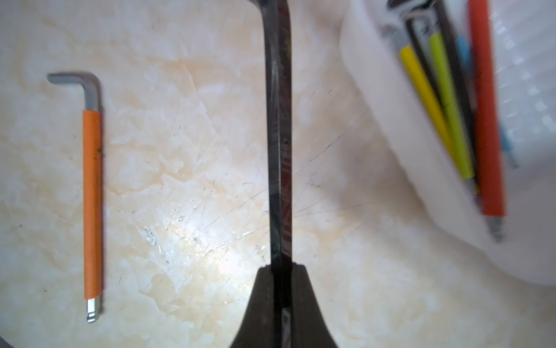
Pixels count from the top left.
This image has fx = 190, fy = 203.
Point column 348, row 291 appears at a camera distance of 18.5 centimetres.
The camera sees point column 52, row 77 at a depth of 17.7 centimetres.
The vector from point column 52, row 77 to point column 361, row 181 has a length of 29.7 centimetres.
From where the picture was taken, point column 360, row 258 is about 18.5 centimetres away.
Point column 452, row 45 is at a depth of 17.8 centimetres.
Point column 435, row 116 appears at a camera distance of 18.0 centimetres.
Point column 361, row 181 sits 18.4 centimetres from the camera.
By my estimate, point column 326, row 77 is 18.2 centimetres from the camera.
